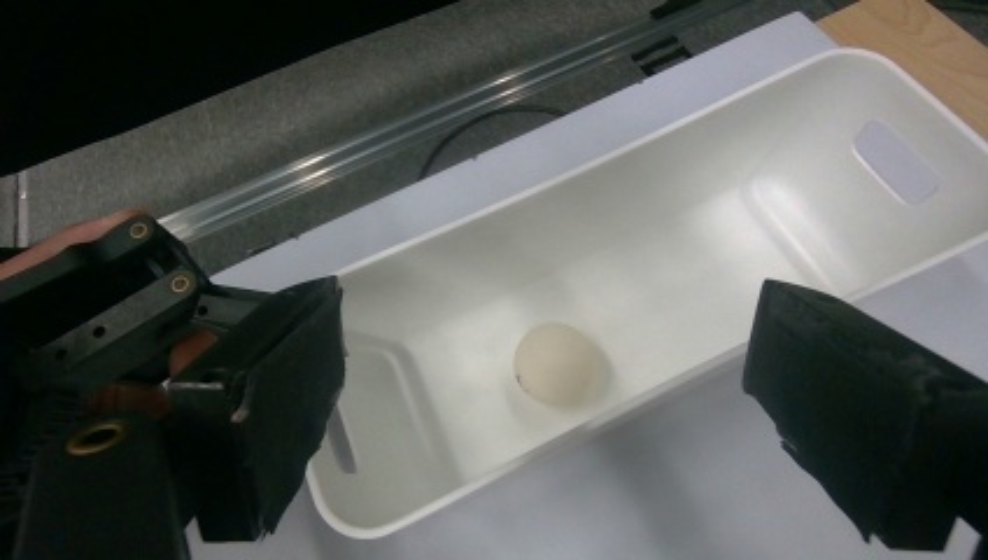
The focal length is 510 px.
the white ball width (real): 0.05 m
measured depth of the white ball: 0.28 m
